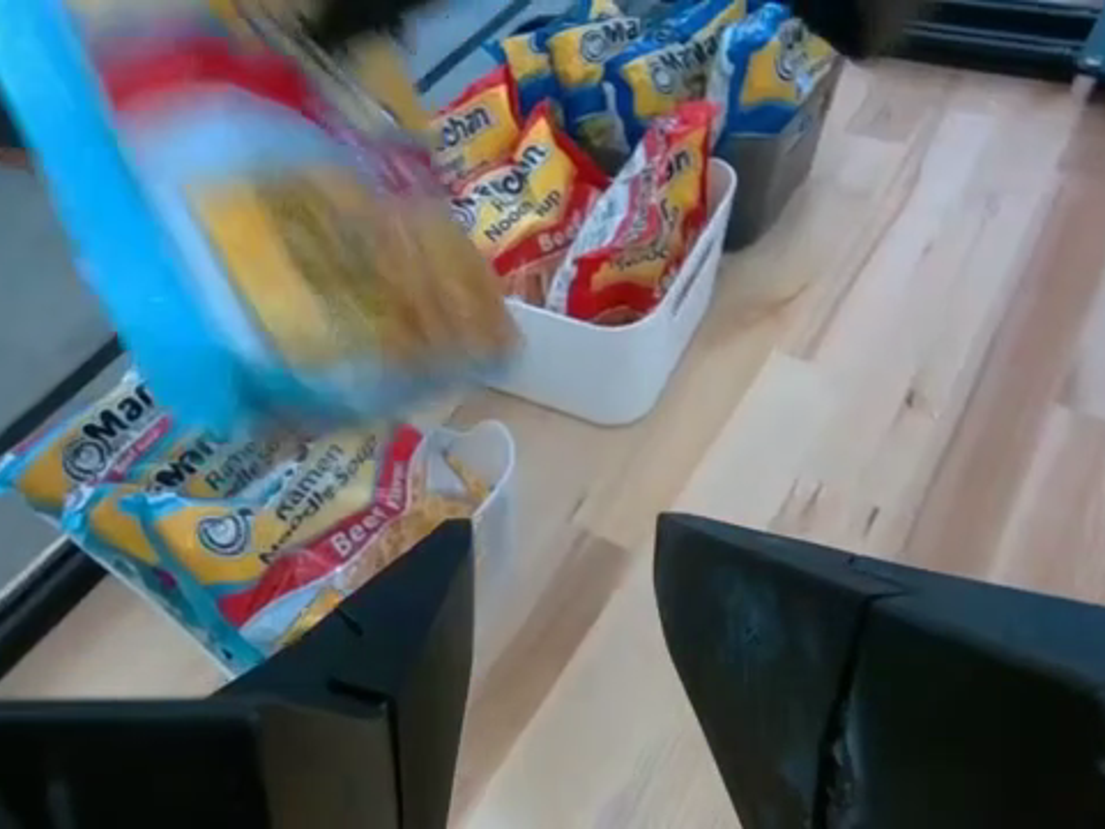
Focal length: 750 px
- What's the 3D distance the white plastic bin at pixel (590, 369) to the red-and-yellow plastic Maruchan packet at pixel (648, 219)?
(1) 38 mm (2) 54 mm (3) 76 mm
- (3) 76 mm
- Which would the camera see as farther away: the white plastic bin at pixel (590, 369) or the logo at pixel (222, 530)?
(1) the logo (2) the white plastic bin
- (2) the white plastic bin
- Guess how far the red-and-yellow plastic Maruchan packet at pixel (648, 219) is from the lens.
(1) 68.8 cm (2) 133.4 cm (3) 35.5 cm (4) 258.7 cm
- (3) 35.5 cm
